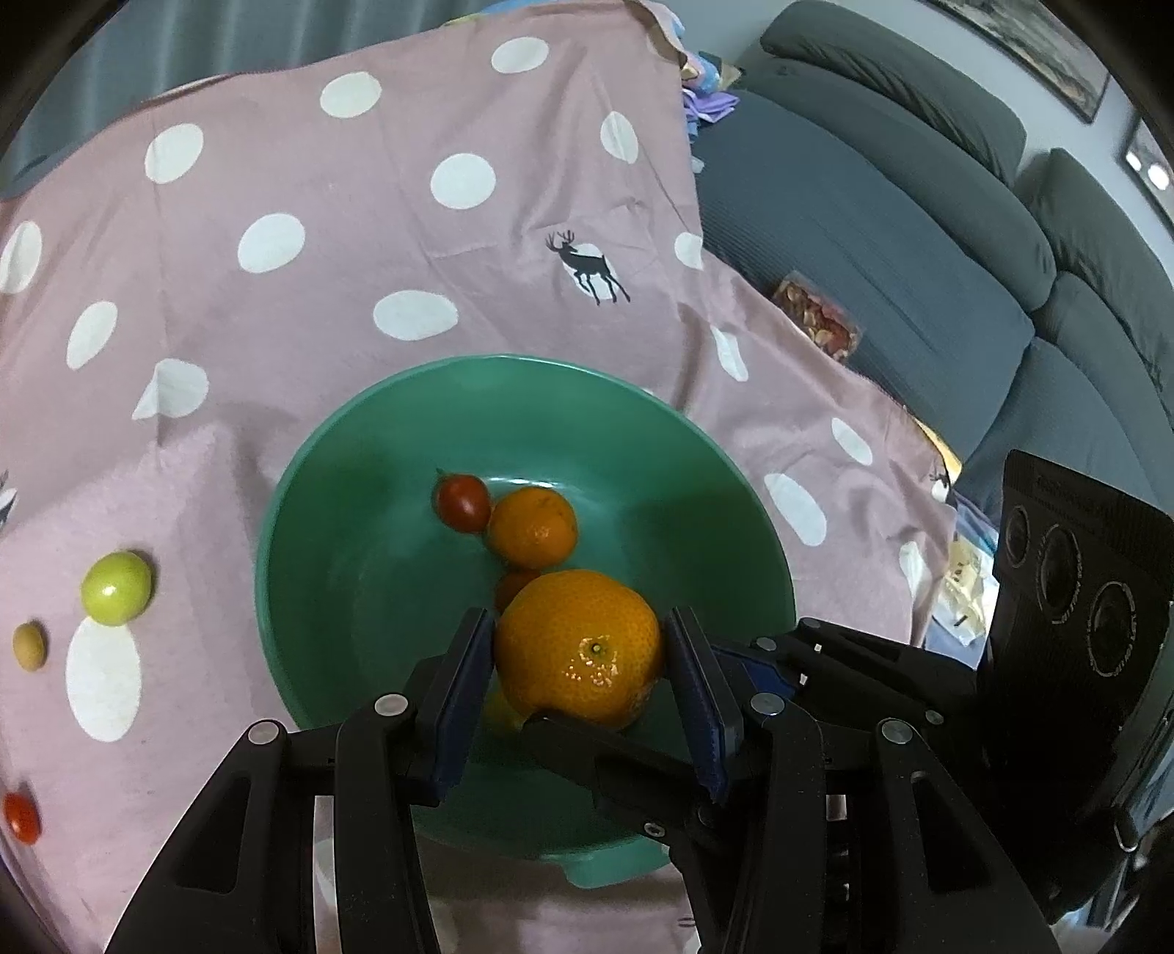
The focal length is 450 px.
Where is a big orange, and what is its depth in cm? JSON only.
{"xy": [577, 647], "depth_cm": 10.1}
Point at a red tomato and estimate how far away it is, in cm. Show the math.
Position in the image: (462, 505)
Endpoints: (462, 474), (462, 532)
Size in the image = 532 - 474 = 58 px
True size ≈ 3.0 cm
Distance = focal length × true size / size in the image = 450 × 3.0 / 58 = 23.3 cm
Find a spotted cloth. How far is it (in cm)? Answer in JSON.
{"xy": [263, 246], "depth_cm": 29.0}
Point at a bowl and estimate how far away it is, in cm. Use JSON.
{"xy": [365, 584], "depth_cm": 19.2}
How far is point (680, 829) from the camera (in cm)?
7.1
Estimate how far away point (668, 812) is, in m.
0.074
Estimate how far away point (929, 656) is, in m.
0.118
